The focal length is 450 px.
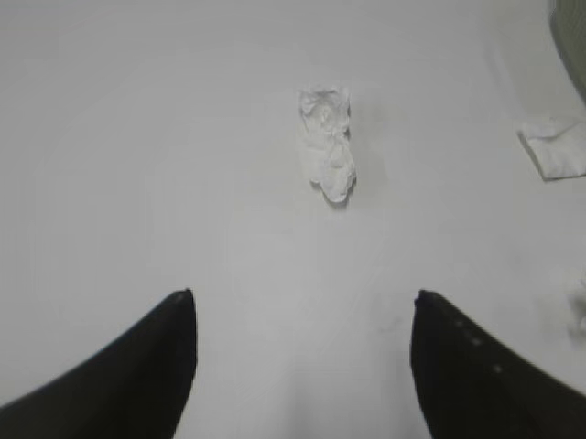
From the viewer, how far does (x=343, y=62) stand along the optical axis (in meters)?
0.393

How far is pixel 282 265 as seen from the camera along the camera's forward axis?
1.065 ft

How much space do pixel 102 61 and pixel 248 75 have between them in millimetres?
134

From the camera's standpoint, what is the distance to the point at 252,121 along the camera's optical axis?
14.77 inches

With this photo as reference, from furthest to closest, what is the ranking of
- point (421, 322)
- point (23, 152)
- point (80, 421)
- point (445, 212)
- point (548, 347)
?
1. point (23, 152)
2. point (445, 212)
3. point (548, 347)
4. point (421, 322)
5. point (80, 421)

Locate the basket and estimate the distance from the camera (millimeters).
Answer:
(572, 41), 368 millimeters

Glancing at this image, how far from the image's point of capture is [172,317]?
0.330ft

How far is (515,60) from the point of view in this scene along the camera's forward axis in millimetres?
384

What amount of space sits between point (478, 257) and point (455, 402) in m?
0.248

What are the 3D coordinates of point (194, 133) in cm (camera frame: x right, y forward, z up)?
(-8.2, 37.3, 5.9)

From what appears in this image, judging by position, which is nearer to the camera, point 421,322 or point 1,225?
point 421,322

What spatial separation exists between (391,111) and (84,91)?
264 mm

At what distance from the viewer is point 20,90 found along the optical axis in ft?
1.311

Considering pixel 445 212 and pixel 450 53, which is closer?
pixel 445 212

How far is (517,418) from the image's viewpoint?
67 millimetres

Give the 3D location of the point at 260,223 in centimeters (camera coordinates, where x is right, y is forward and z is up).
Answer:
(-2.5, 33.9, -1.4)

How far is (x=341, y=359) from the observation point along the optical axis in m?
0.298
